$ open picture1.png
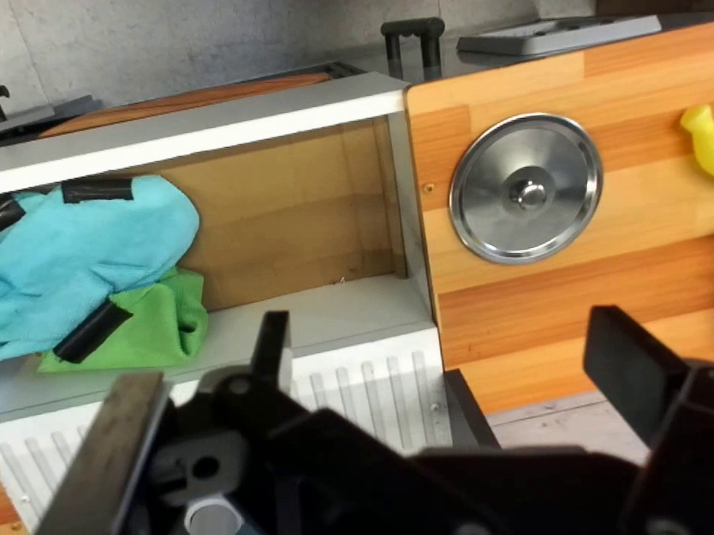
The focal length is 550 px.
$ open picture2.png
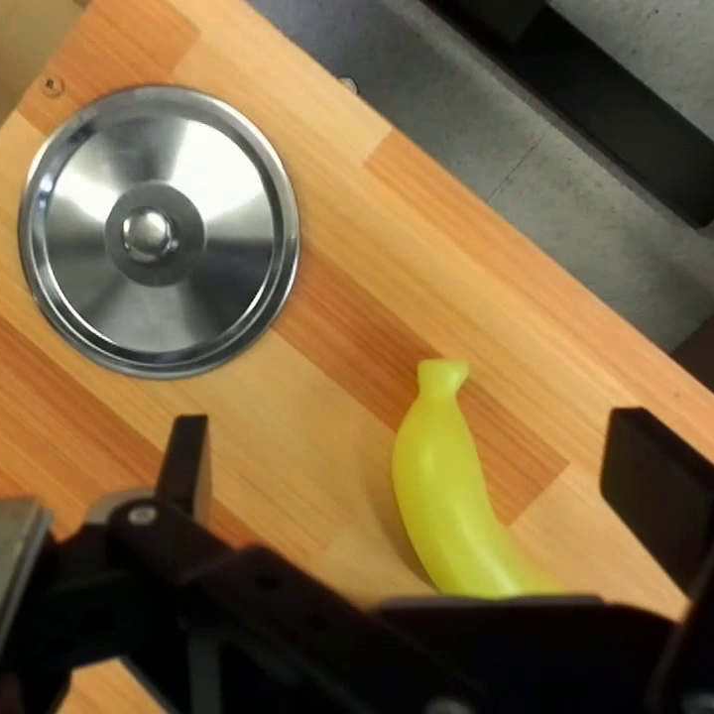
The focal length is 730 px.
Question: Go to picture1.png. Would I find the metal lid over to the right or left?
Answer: right

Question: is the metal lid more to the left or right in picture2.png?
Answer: left

